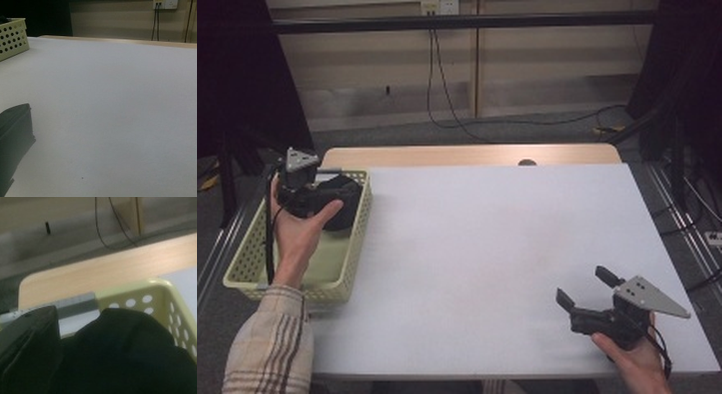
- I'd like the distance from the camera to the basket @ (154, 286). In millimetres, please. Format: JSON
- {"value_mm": 207}
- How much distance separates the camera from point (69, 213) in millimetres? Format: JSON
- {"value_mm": 1362}
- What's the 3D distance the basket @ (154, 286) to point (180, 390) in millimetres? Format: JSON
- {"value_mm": 89}
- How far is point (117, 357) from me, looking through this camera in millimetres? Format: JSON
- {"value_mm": 158}
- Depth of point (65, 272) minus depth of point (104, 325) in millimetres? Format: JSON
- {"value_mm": 234}
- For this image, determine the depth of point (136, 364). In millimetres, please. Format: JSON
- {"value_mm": 155}
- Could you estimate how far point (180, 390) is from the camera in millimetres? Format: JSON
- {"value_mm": 149}
